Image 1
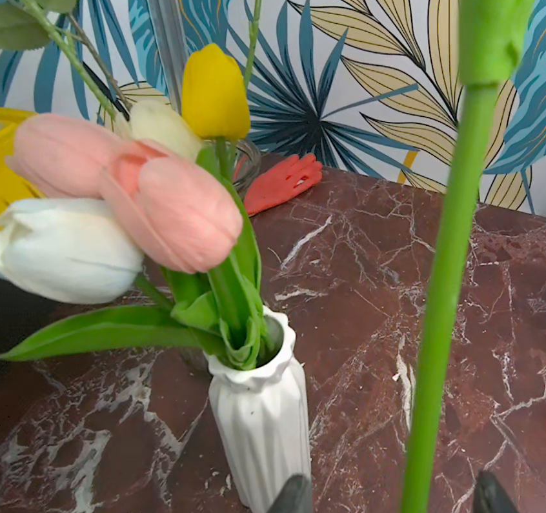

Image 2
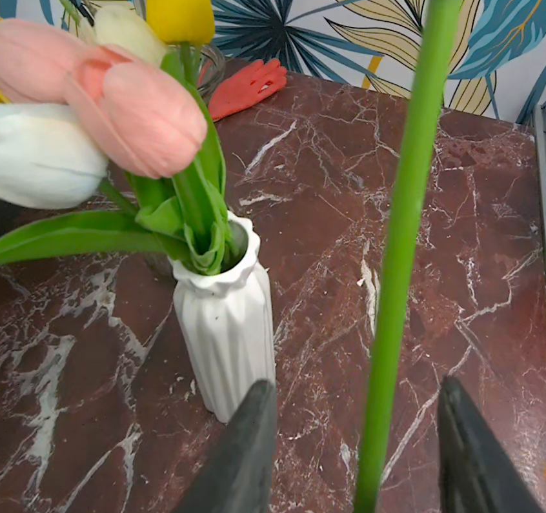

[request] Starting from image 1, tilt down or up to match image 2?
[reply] Down.
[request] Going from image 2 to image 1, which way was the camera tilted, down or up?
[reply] Up.
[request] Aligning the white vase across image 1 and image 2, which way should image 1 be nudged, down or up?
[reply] Up.
